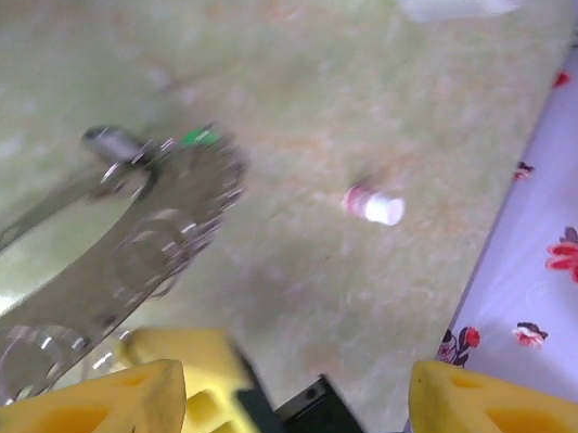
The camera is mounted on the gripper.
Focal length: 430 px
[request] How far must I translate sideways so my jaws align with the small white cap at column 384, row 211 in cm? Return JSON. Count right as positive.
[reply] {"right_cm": 7.6}
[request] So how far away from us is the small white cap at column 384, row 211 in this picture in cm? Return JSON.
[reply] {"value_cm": 38.1}
